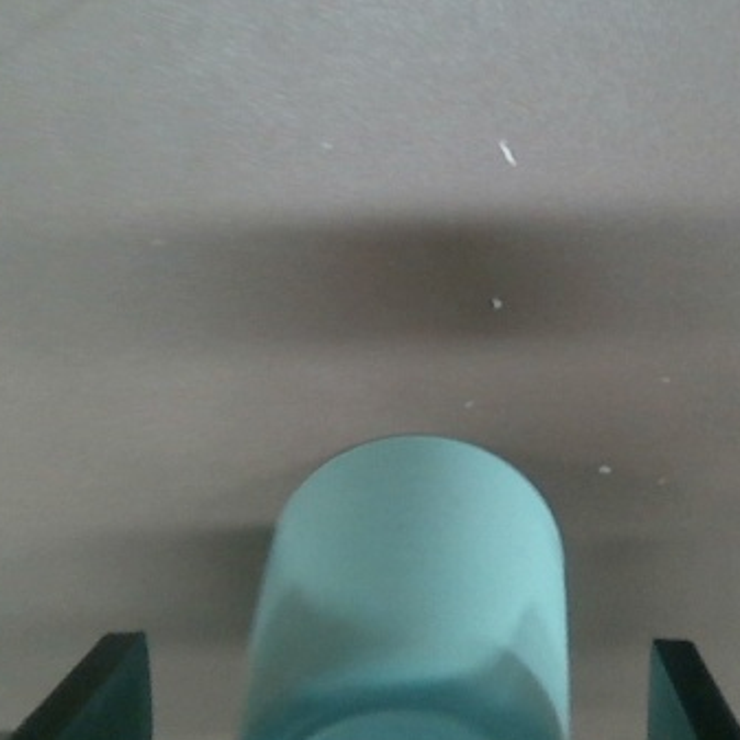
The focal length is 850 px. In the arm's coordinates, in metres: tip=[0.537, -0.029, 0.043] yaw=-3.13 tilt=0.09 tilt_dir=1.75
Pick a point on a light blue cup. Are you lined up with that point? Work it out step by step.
Light blue cup: pixel (407, 719)
Going straight down, the gripper lands at: (408, 659)
Offset right in the picture ≈ 0.001 m
Offset up in the picture ≈ 0.010 m (measured in the arm's xy plane; from this camera angle, the point appears below the landing spot)
Picture right, in the arm's axes = (cos(yaw), sin(yaw)) = (cos(-3.13), sin(-3.13)) = (-1.000, -0.012)
Picture up, in the arm's axes = (-sin(yaw), cos(yaw)) = (0.012, -1.000)
Move = offset right × picture right + offset up × picture up = 0.001 × (-1.000, -0.012) + 0.010 × (0.012, -1.000) = (-0.001, -0.010) m
Goal = tip + move = (0.537, -0.029) + (-0.001, -0.010) = (0.536, -0.039) m
Length of the move = √((-0.001)² + (-0.010)²) = 0.010 m
Lined up (within 0.02 m)? 0.010 < 0.02, so yes
